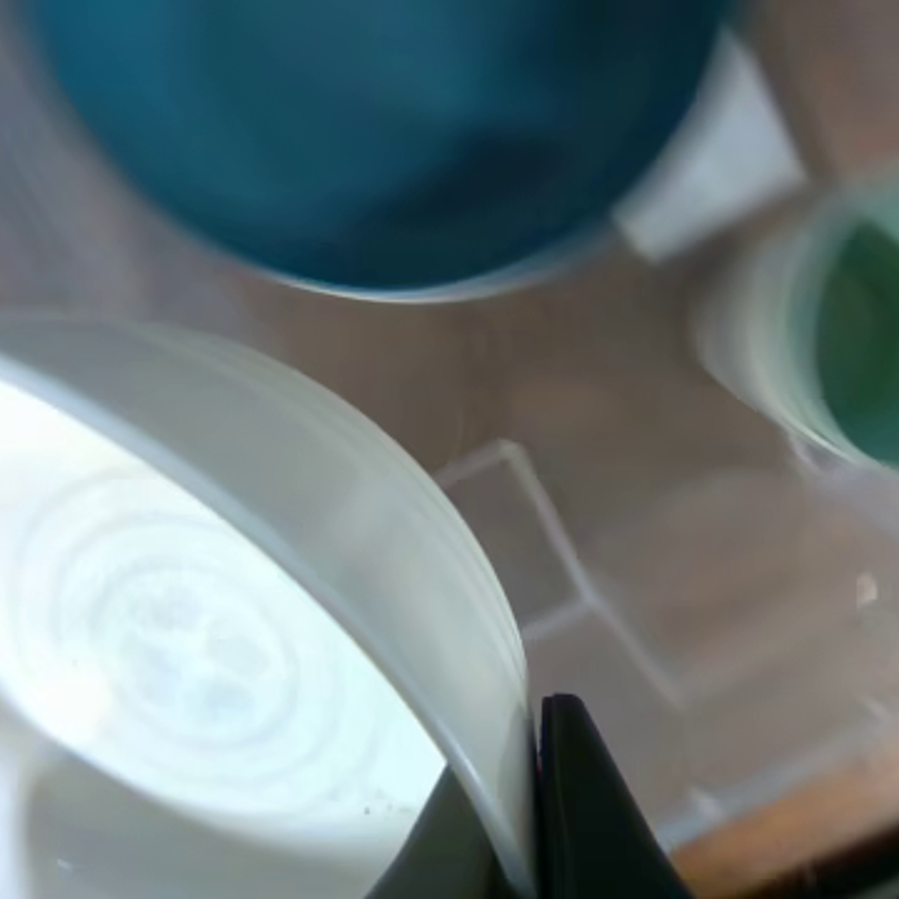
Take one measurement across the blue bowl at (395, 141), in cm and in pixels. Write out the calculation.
Actual size ≈ 16.8 cm
Edges: (101, 147), (663, 147)
Apparent size = 663 - 101 = 562 px
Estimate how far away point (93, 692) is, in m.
0.14
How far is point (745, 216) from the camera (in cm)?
31.9
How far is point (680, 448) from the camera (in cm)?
33.3
